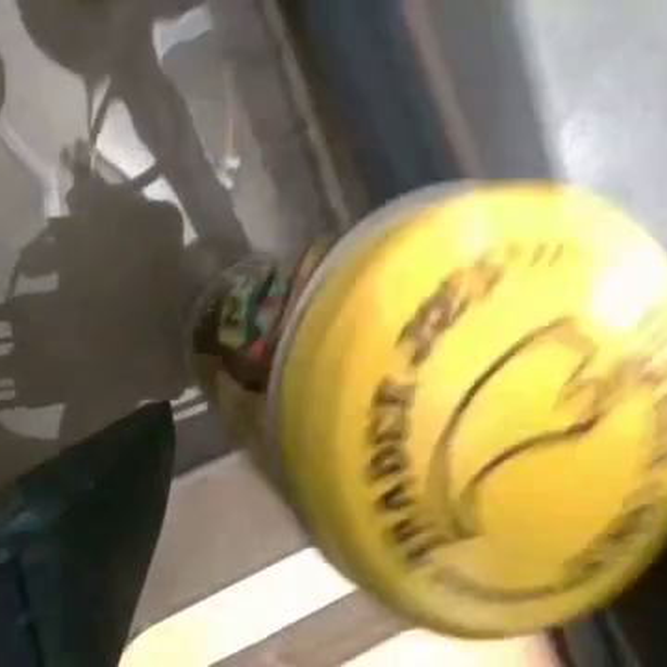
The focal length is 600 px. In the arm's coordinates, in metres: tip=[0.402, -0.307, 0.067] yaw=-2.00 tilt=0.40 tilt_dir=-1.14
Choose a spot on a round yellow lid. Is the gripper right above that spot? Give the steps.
Round yellow lid: pixel (501, 388)
Spot straight below the gripper: (353, 434)
Offset right in the picture: about -0.002 m
Offset up in the picture: about 0.016 m
Picture right, in the arm's axes = (cos(yaw), sin(yaw)) = (cos(-2.00), sin(-2.00)) = (-0.416, -0.909)
Picture up, in the arm's axes = (-sin(yaw), cos(yaw)) = (0.909, -0.416)
Move = offset right * picture right + offset up * picture up = -0.002 * (-0.416, -0.909) + 0.016 * (0.909, -0.416) = (0.015, -0.005) m
New position = tip + move = (0.402, -0.307) + (0.015, -0.005) = (0.417, -0.312) m
Distance to move = sqrt(0.015^2 + (-0.005)^2) = 0.016 m
Lined up (within 0.02 m)? 0.016 < 0.02, so yes
